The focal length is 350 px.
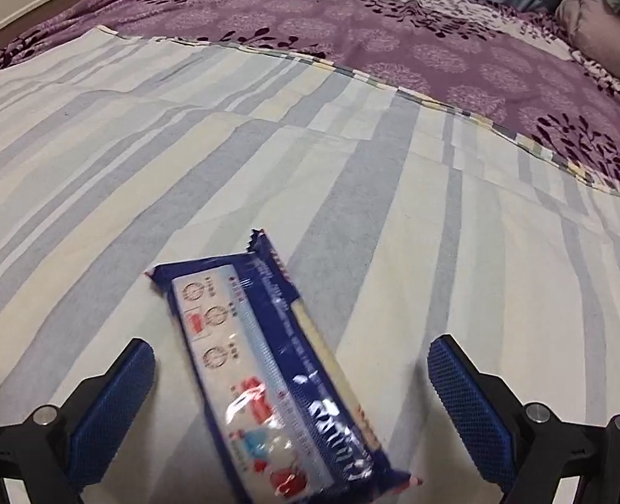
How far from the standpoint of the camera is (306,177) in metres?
0.20

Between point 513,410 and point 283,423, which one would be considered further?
point 283,423

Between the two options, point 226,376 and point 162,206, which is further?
point 162,206

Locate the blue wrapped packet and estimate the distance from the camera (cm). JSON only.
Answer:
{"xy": [281, 396], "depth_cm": 10.0}

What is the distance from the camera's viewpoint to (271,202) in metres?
0.19

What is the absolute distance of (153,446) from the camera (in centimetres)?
10.2

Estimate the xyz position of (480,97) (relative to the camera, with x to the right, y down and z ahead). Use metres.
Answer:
(0.243, -0.214, 0.424)

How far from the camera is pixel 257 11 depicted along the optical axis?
552 mm

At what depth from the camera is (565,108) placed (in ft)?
1.50

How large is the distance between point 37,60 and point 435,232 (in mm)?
632

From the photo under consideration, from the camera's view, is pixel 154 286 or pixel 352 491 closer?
pixel 352 491

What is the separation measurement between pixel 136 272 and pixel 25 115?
268 mm

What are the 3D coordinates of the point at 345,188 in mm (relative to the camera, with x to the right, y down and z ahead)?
(20, -35, 197)

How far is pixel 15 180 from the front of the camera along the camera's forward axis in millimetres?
184

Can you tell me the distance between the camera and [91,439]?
65 mm

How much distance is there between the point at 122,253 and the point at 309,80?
32.0 centimetres

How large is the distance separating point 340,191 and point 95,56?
1.590 feet

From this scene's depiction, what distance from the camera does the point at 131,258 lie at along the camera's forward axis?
0.15m
